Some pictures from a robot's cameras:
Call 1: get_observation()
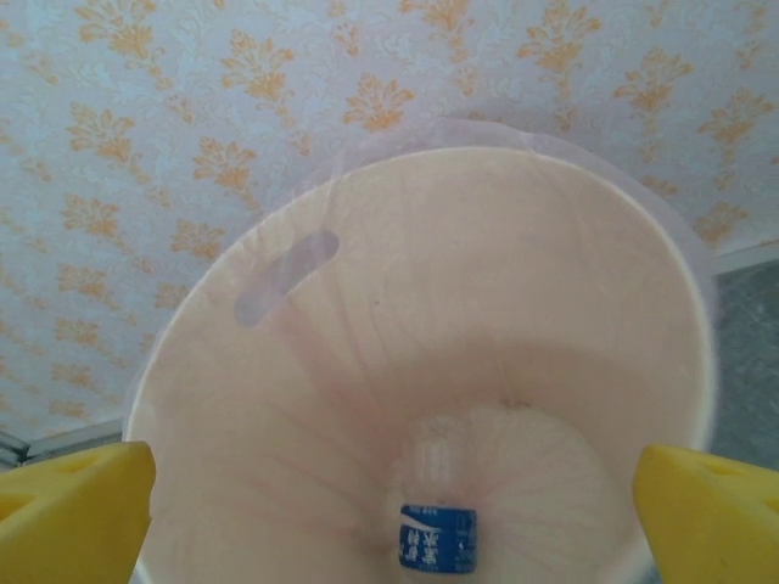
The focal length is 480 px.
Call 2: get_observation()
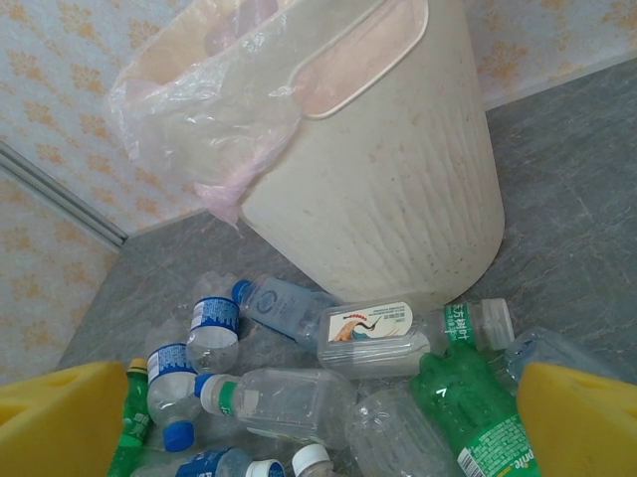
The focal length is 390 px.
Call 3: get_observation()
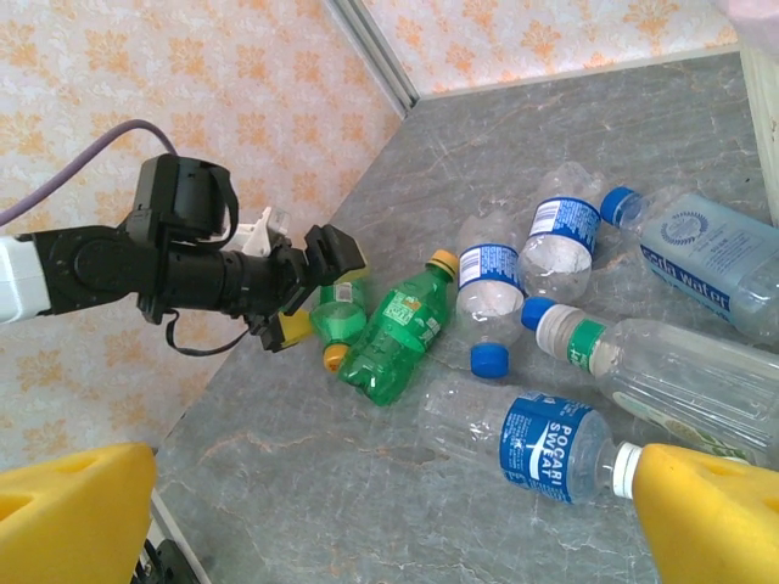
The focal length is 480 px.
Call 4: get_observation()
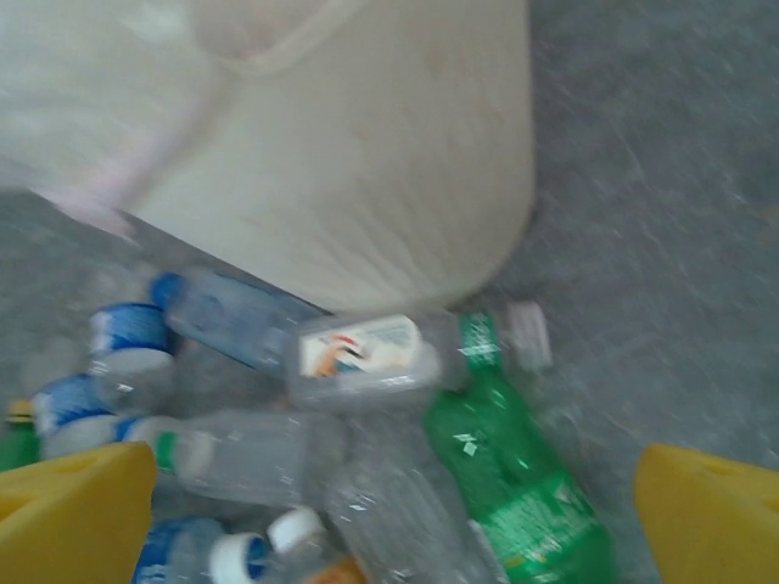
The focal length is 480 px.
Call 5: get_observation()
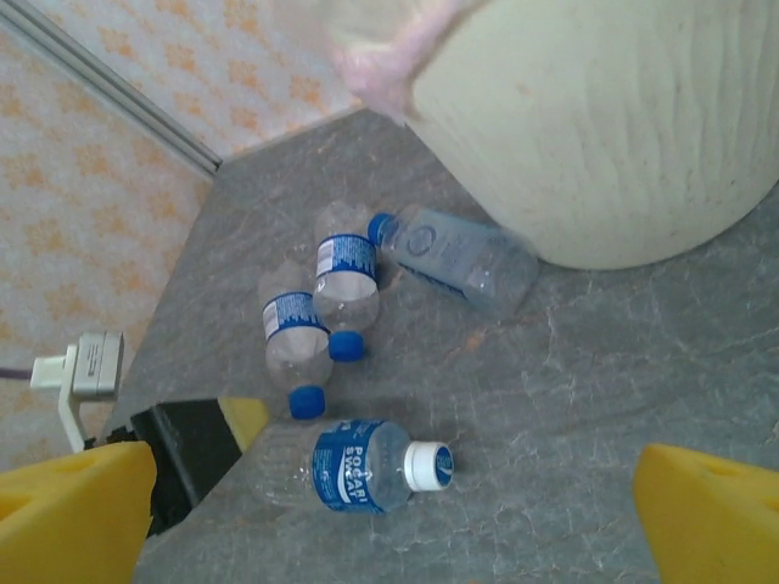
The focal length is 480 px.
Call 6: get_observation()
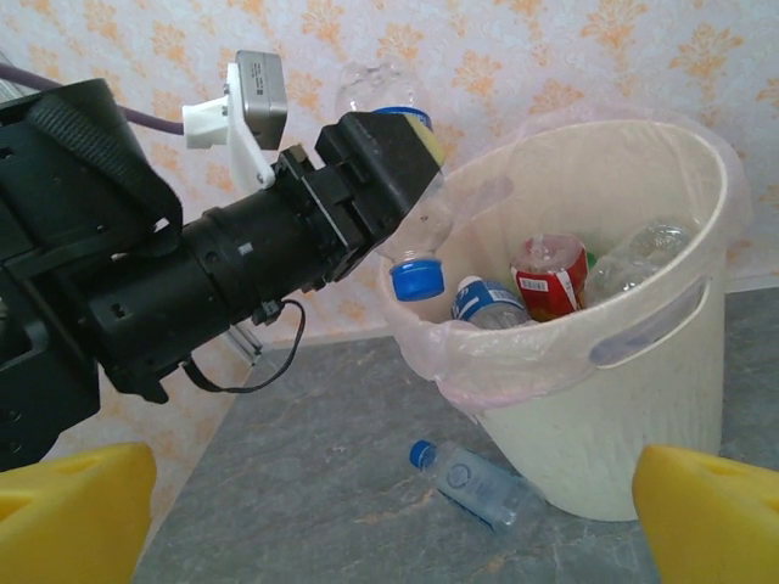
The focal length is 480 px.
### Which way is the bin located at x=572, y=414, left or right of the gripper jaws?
Right, that's it.

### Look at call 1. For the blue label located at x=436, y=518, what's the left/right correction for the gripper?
Best guess: 3.6cm to the right.

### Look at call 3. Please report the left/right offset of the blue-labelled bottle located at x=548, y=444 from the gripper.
9.2cm to the right, roughly.

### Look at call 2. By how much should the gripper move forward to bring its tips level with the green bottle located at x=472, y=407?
Close to 11.5cm.

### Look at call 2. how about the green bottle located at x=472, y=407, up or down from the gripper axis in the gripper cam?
Go down.

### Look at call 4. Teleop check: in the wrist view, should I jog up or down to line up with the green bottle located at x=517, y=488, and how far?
12.1cm down in the tool frame.

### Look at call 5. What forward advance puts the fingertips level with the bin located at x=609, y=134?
16.3cm along the approach axis.

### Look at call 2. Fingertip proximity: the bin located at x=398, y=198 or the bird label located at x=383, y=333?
Closest is the bin.

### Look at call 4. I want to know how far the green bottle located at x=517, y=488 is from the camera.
Roughly 23.6cm from the viewpoint.

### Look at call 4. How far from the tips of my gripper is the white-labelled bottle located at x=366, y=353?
About 19.8cm.

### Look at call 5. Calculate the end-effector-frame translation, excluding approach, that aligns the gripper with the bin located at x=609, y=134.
Shift 10.1cm to the right and 4.0cm up.

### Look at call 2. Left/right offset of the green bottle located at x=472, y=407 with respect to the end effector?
Just about 10.0cm to the right.

